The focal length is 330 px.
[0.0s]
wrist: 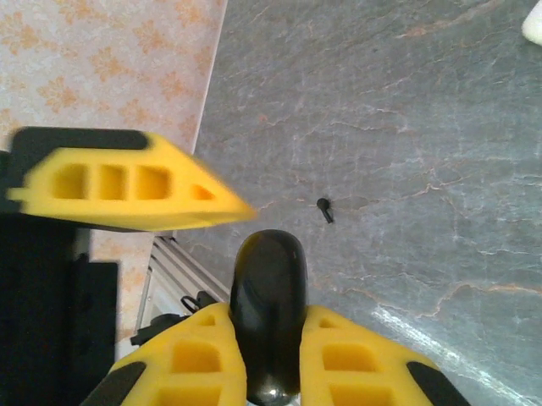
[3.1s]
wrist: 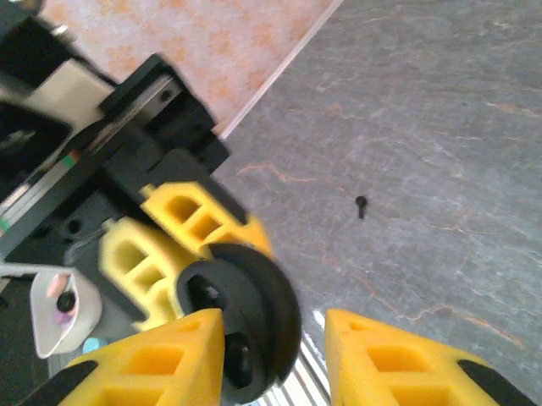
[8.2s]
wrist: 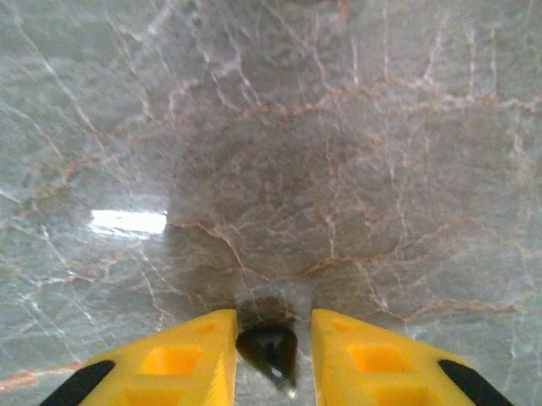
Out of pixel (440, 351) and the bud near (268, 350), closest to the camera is pixel (440, 351).
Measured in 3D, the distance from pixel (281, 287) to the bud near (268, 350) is 17 mm.
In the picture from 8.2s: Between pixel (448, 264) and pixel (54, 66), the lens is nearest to pixel (54, 66).
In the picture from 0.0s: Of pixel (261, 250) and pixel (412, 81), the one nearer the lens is pixel (261, 250).
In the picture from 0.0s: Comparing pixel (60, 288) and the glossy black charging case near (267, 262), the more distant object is pixel (60, 288).
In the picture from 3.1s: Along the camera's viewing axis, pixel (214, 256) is 117 mm out.
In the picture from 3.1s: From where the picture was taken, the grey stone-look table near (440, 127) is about 445 mm away.
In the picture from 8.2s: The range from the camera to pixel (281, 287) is 87 mm.
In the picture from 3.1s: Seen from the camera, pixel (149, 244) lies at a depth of 120 mm.
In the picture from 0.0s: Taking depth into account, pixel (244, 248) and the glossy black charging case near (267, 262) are 10 mm apart.
